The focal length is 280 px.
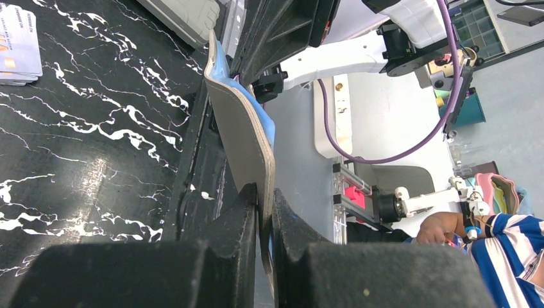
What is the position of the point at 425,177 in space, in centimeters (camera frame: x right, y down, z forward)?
(121.2, 15.9, 210.3)

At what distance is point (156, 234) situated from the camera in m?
0.411

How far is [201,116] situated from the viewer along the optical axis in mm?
535

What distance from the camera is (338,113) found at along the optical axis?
84.2 centimetres

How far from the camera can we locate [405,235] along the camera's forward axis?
42.86 inches

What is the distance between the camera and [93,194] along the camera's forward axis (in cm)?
36.0

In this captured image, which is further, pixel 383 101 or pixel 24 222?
pixel 383 101

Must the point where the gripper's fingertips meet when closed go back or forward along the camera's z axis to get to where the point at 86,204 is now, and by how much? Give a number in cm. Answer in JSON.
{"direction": "forward", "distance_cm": 20.1}

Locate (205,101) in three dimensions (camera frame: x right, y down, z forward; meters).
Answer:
(-0.122, -0.109, 0.552)

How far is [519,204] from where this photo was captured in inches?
72.31

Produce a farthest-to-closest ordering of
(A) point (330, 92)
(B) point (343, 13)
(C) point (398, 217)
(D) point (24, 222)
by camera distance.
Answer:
(C) point (398, 217) → (A) point (330, 92) → (B) point (343, 13) → (D) point (24, 222)

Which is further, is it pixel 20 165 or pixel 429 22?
pixel 429 22

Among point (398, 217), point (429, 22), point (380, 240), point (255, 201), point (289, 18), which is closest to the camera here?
point (255, 201)

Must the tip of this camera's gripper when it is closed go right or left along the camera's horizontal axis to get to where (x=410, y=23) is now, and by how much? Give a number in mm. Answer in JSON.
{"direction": "right", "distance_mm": 208}

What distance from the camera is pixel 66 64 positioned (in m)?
0.371

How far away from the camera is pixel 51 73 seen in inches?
13.99

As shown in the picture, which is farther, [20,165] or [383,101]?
[383,101]

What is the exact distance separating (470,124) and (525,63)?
0.682m

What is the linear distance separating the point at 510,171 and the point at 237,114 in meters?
2.708

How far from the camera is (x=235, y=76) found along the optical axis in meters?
0.193

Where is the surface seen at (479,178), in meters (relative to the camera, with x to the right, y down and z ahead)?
(1.479, 0.153, 1.906)

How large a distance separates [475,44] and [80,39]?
324.6 cm

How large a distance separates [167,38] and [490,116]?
8.804ft

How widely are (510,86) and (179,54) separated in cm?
280.9

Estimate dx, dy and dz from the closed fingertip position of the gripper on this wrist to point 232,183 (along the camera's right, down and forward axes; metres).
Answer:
(-0.066, 0.036, 0.405)

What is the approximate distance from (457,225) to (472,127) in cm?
190.7

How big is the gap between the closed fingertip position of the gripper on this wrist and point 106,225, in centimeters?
30.7
